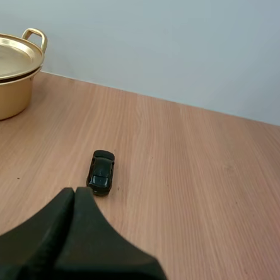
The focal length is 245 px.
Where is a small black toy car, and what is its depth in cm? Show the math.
Location: (101, 172)
Opposite edges: (89, 171), (113, 174)
Span in pixels = sqrt((113 - 89)^2 + (174 - 171)^2) = 24 px
True span: about 2.7 cm
Distance = focal length * true span / span in pixels = 245 * 2.7 / 24 = 27.6 cm
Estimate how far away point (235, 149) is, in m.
0.387
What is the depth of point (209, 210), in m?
0.279
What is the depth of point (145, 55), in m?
0.441
